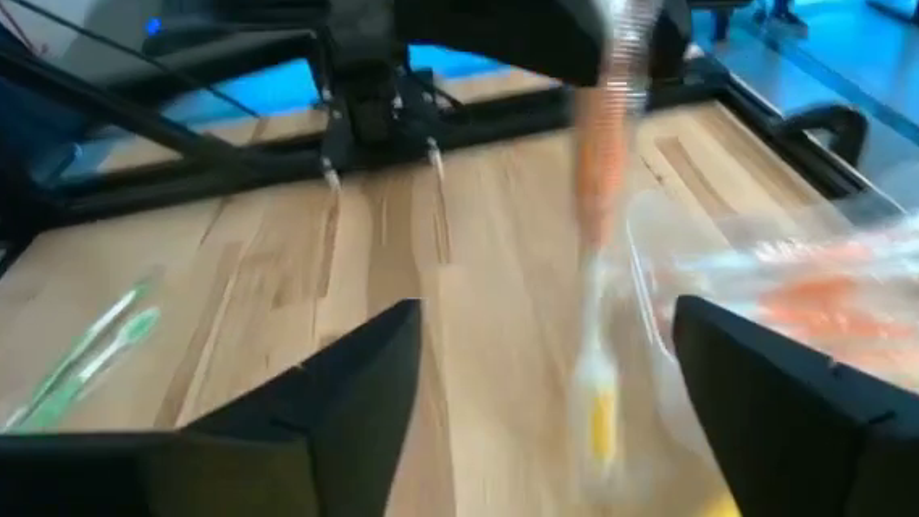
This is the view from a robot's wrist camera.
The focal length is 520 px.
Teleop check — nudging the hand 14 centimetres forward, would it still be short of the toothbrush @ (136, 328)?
yes
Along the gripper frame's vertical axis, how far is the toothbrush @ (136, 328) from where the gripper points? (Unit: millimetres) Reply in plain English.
The up/down offset of the toothbrush @ (136, 328) from the tool axis, in the gripper's own frame, is 161 millimetres down.
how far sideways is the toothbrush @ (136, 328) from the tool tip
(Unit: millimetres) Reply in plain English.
The arm's lateral step to align the jaws with the toothbrush @ (136, 328) is 301 millimetres to the left.
